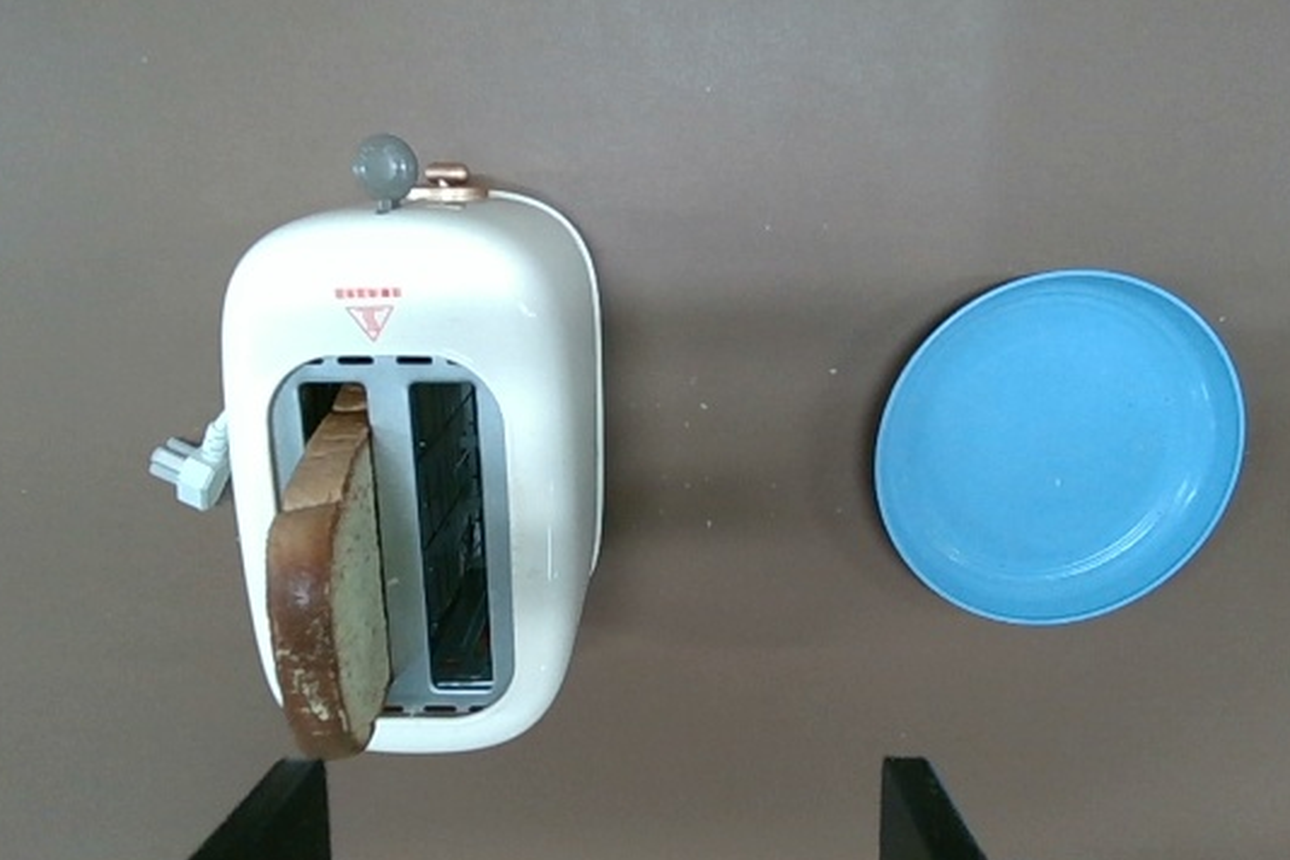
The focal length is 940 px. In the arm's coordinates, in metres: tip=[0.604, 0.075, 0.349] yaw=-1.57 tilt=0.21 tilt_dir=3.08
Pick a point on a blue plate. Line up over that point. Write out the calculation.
Blue plate: at (1059, 450)
Spot straight below the gripper: (656, 344)
Gap right in the picture ≈ 0.223 m
Gap up in the picture ≈ -0.062 m
Picture right, in the arm's axes = (cos(yaw), sin(yaw)) = (cos(-1.57), sin(-1.57)) = (0.001, -1.000)
Picture up, in the arm's axes = (-sin(yaw), cos(yaw)) = (1.000, 0.001)
Move = gap right × picture right + gap up × picture up = 0.223 × (0.001, -1.000) + (-0.062) × (1.000, 0.001) = (-0.062, -0.223) m
New position = tip + move = (0.604, 0.075) + (-0.062, -0.223) = (0.542, -0.148) m
Length of the move = √((-0.062)² + (-0.223)²) = 0.231 m
Lined up before moving (within 0.02 m)? 0.231 ≥ 0.02, so no
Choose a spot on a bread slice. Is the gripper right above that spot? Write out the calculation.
Bread slice: at (324, 535)
Spot straight below the gripper: (656, 344)
Gap right in the picture ≈ -0.101 m
Gap up in the picture ≈ -0.012 m
Picture right, in the arm's axes = (cos(yaw), sin(yaw)) = (cos(-1.57), sin(-1.57)) = (0.001, -1.000)
Picture up, in the arm's axes = (-sin(yaw), cos(yaw)) = (1.000, 0.001)
Move = gap right × picture right + gap up × picture up = -0.101 × (0.001, -1.000) + (-0.012) × (1.000, 0.001) = (-0.012, 0.101) m
New position = tip + move = (0.604, 0.075) + (-0.012, 0.101) = (0.592, 0.176) m
Length of the move = √((-0.012)² + 0.101²) = 0.102 m
Lined up (within 0.02 m)? 0.102 ≥ 0.02, so no
